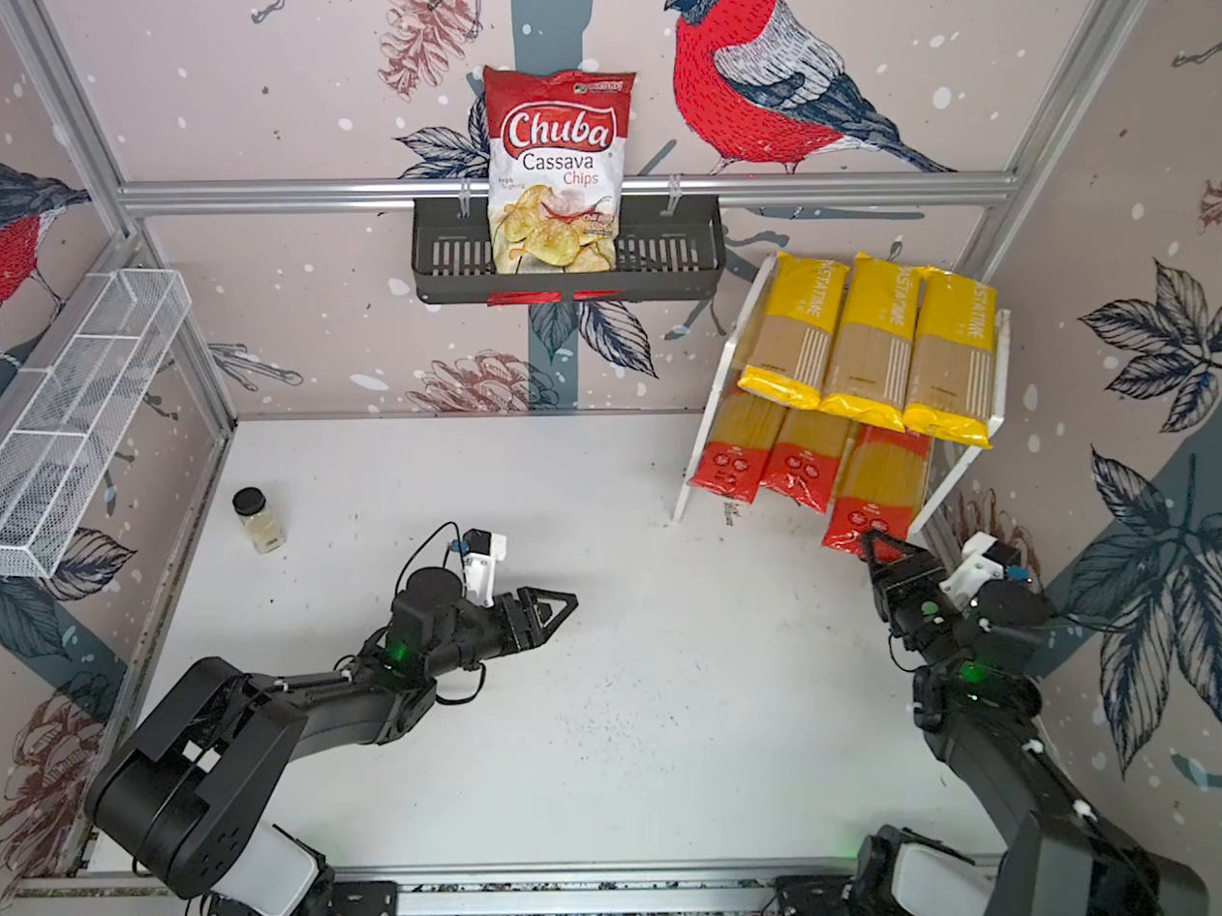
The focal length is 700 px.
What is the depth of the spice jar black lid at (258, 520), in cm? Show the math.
Real span: about 11.1 cm
Endpoints: (240, 488), (277, 552)
Span in pixels = sqrt((277 - 240)^2 + (552 - 488)^2) = 74 px
Distance from the camera = focal length * real span / span in pixels = 700 * 11.1 / 74 = 105.0 cm
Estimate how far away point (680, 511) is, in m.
1.064
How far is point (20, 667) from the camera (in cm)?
79.1
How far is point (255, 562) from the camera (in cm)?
105.2
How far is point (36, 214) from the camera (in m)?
0.830
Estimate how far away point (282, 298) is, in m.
1.096
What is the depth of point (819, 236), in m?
1.028
